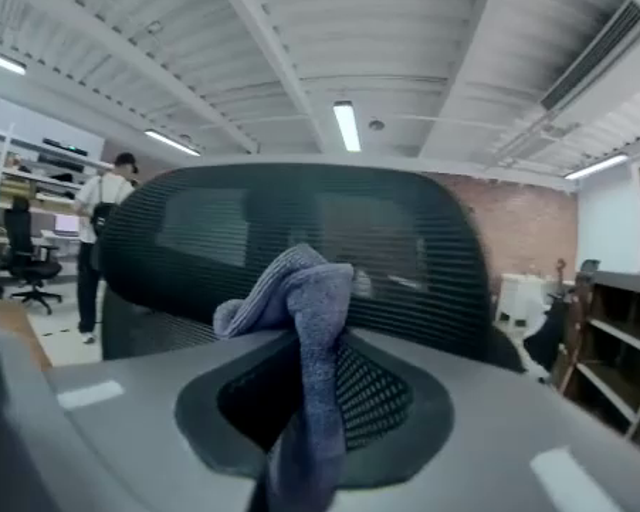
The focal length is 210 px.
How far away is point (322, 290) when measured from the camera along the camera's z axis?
9.7 cm

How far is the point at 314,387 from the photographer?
97 mm

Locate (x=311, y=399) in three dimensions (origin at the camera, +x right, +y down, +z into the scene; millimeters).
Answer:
(-4, 70, 97)

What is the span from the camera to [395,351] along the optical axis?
80 millimetres

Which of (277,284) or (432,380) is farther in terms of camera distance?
(277,284)

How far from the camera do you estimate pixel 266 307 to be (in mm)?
100

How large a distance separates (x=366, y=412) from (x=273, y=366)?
0.041m

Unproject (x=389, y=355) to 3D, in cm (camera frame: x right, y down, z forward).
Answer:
(2.6, 3.8, 7.7)

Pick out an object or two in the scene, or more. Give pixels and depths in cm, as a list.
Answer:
- cloth [304, 351]: 9.6 cm

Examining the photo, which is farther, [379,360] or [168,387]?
[379,360]

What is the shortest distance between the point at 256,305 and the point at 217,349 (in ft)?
0.092

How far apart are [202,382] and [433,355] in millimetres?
78

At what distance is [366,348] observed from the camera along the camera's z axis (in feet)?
0.280

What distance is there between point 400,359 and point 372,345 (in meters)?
0.014

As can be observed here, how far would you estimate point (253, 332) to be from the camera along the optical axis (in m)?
0.101

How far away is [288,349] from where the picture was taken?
3.55 inches

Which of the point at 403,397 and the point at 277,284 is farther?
the point at 277,284

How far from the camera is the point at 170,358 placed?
0.215 feet
